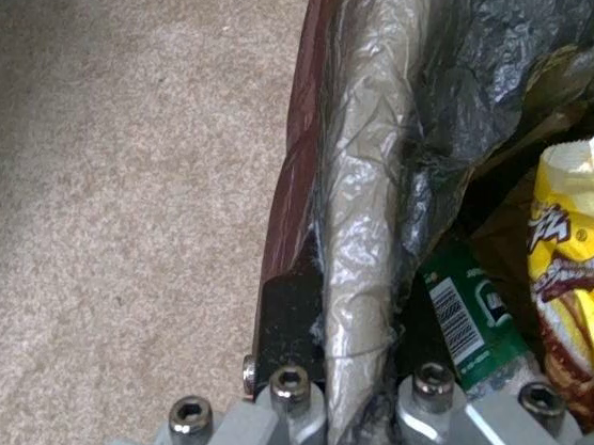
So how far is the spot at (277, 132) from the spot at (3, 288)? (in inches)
The distance is about 11.0 in.
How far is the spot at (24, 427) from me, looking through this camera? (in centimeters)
I'd estimate 42.1 cm.
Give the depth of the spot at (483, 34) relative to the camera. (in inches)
That's 5.4 in.
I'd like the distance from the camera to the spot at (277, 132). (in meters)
0.520 m.
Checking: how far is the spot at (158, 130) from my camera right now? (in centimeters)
54.0 cm or so.
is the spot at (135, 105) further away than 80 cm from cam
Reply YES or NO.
NO
